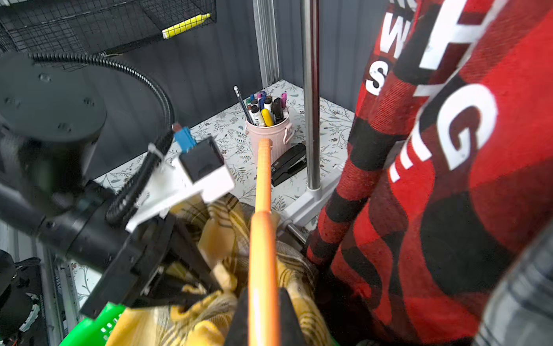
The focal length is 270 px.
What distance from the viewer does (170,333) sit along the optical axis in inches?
9.32

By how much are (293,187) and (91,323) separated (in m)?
0.378

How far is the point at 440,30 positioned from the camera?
127mm

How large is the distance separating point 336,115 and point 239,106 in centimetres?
29.7

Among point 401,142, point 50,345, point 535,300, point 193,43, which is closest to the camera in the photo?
point 535,300

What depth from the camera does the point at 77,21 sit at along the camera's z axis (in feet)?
1.681

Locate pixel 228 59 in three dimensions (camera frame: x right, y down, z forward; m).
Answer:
(-0.149, -0.327, 0.790)

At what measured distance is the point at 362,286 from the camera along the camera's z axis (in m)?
0.271

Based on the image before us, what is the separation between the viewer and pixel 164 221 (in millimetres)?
235

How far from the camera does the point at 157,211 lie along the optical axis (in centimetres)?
21.2

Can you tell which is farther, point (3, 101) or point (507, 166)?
point (3, 101)

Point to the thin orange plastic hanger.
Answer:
(261, 233)

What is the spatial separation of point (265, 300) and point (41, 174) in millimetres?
166

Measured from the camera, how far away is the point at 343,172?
9.14 inches

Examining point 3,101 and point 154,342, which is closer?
point 3,101

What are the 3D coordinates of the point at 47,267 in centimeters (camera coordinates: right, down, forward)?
(-42.8, 16.3, 49.3)

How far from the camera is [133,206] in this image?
0.679 ft

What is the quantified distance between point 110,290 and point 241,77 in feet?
2.481
